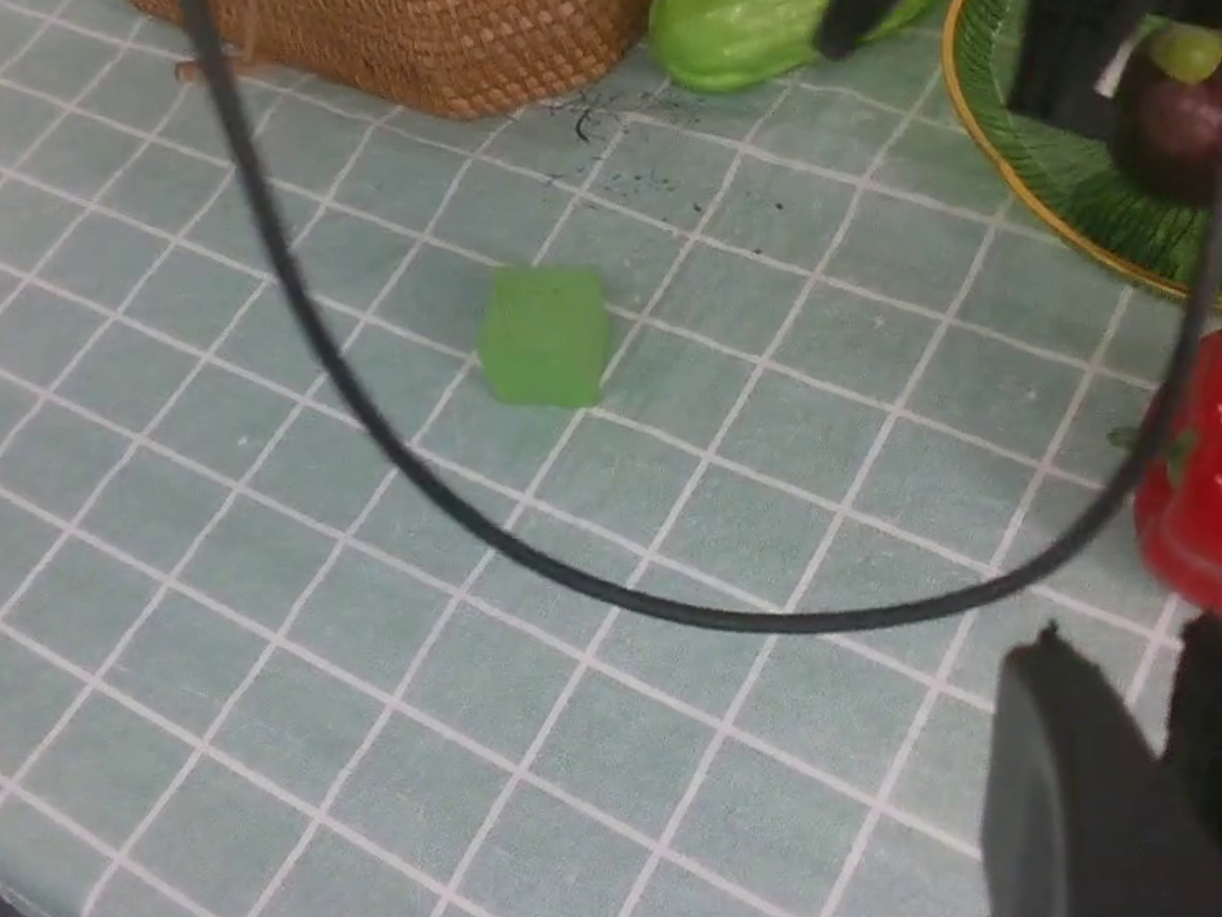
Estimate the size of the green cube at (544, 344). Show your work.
Real size ≈ 4.6 cm
Opposite edges: (542, 404), (547, 267)
Apparent size = sqrt((547 - 542)^2 + (404 - 267)^2) = 137 px
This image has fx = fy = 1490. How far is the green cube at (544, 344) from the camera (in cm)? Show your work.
Depth = focal length * real size / apparent size = 1490 * 4.6 / 137 = 50.0 cm
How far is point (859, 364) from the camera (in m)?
0.50
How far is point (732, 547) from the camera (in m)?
0.47
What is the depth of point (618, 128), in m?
0.58
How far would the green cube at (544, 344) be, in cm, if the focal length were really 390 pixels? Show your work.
Depth = focal length * real size / apparent size = 390 * 4.6 / 137 = 13.1 cm
